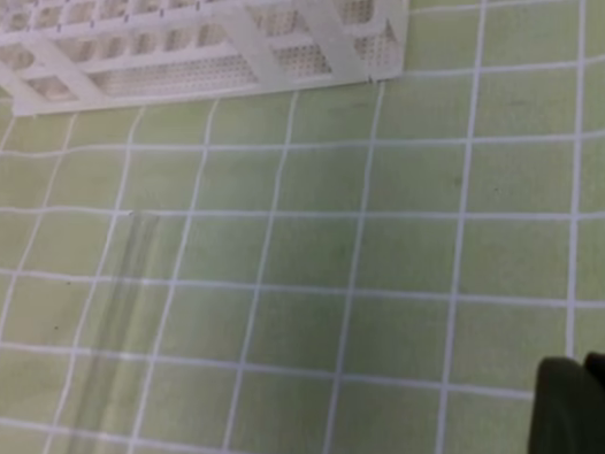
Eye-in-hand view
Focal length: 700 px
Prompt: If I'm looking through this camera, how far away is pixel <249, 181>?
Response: 36.3 cm

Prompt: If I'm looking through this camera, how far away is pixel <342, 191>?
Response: 34.1 cm

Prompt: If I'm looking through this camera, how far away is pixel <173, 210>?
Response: 37.2 cm

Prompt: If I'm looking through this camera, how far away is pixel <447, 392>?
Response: 28.4 cm

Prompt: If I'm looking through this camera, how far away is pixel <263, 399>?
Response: 31.0 cm

